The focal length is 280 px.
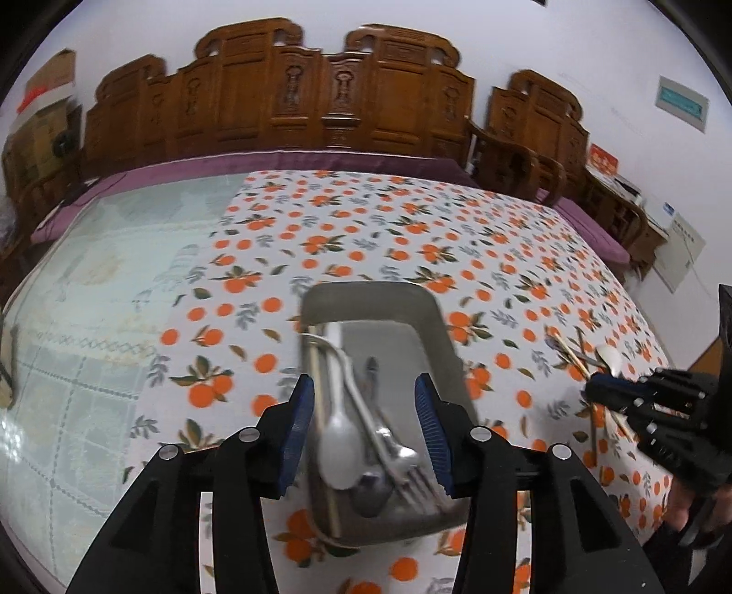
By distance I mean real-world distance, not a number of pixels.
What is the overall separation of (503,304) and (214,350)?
0.348 m

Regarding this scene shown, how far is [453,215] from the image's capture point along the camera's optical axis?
0.497 meters

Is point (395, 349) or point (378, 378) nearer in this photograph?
point (378, 378)

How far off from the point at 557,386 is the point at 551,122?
1526 mm

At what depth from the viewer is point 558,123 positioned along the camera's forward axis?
0.995m

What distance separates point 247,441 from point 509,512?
0.248 feet

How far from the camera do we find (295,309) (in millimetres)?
295

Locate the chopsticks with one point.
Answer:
(567, 352)

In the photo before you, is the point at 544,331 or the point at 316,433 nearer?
the point at 316,433

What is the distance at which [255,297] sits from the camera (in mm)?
299

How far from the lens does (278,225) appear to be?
1.326 feet

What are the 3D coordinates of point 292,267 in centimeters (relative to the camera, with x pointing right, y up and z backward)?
(-9.1, 5.5, -34.1)

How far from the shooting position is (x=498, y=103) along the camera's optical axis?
3.199ft

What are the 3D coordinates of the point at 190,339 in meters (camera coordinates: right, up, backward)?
(-0.181, -0.030, -0.250)

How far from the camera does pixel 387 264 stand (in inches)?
14.41

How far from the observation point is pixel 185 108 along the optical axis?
0.844 m

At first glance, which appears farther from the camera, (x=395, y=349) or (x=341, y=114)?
(x=341, y=114)

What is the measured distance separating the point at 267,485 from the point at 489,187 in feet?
3.636
